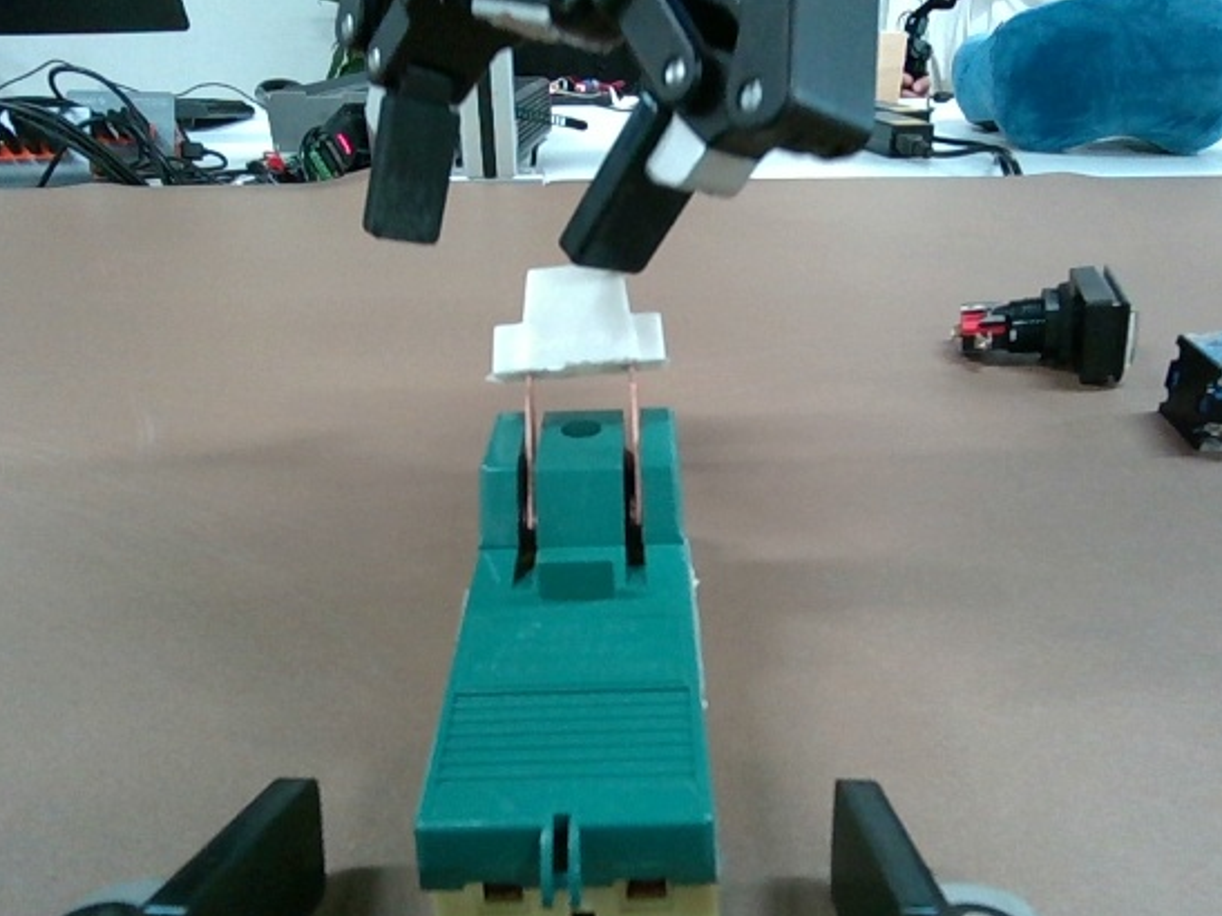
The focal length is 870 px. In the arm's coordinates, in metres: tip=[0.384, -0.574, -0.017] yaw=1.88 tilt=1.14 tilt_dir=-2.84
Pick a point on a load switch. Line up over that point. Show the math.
Load switch: at (566, 693)
Spot straight below the gripper: (573, 828)
Offset right in the picture ≈ 0.000 m
Offset up in the picture ≈ -0.005 m (measured parallel to the ground, though from here the point appears above the landing spot)
Picture right, in the arm's axes = (cos(yaw), sin(yaw)) = (cos(1.88), sin(1.88)) = (-0.304, 0.953)
Picture up, in the arm's axes = (-sin(yaw), cos(yaw)) = (-0.953, -0.304)
Move = offset right × picture right + offset up × picture up = 0.000 × (-0.304, 0.953) + (-0.005) × (-0.953, -0.304) = (0.005, 0.002) m
Goal = tip + move = (0.384, -0.574) + (0.005, 0.002) = (0.389, -0.572) m
Length of the move = √(0.005² + 0.002²) = 0.005 m
Lined up before the move (within 0.02 m)? 0.005 < 0.02, so yes
